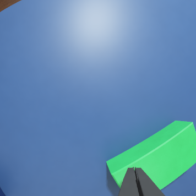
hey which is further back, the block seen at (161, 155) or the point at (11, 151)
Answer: the point at (11, 151)
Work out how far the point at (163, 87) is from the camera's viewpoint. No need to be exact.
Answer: 17 cm
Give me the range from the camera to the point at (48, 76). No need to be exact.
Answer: 16 cm
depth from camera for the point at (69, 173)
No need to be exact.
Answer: 15 cm
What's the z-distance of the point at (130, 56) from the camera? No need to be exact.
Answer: 17 cm
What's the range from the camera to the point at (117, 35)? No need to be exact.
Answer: 18 cm
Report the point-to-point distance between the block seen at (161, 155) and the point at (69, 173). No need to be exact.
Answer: 11 cm
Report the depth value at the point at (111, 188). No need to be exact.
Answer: 16 cm
